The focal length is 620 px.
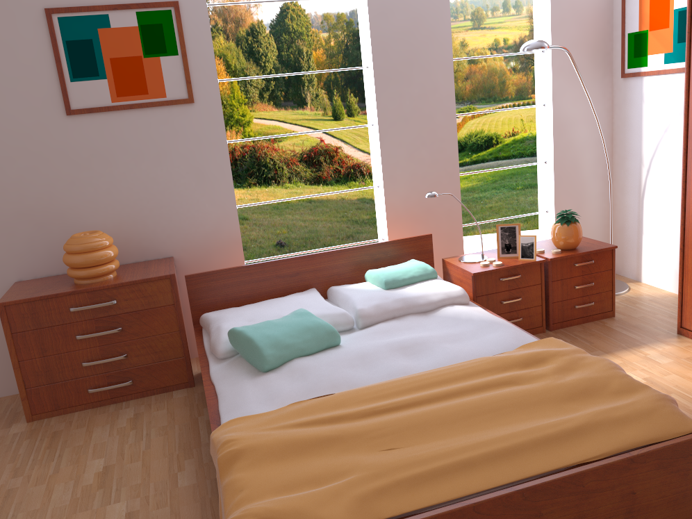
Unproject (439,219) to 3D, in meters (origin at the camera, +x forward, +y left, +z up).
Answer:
(3.89, -0.59, 0.26)

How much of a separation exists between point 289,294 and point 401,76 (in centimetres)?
144

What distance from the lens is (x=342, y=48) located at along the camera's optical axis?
553cm

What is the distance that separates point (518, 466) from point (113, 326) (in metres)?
2.11

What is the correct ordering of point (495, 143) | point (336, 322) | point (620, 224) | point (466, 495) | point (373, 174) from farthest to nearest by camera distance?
point (495, 143) → point (620, 224) → point (373, 174) → point (336, 322) → point (466, 495)

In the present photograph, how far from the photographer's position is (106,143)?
128 inches

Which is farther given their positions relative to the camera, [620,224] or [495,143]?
[495,143]

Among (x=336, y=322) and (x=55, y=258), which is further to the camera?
(x=55, y=258)

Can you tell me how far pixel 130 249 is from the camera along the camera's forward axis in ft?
11.1

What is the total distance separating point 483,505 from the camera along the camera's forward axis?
65.1 inches

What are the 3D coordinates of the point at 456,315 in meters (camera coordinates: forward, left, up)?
(2.96, -0.53, -0.27)

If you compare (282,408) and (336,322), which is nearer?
(282,408)

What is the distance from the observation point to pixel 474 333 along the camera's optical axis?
9.07 ft

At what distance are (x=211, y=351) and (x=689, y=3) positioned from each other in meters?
2.74

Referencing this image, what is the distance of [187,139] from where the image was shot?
11.0 feet

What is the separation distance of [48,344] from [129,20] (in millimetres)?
1675

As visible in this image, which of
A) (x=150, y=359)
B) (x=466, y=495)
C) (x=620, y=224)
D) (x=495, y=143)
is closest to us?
(x=466, y=495)

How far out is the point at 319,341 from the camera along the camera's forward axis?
271 cm

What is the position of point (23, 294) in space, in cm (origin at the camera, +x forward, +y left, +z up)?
(298, 156, -17)

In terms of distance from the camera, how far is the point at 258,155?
18.2ft

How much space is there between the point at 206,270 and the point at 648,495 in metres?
2.50

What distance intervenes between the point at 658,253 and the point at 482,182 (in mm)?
2238

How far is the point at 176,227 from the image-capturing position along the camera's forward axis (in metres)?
3.44
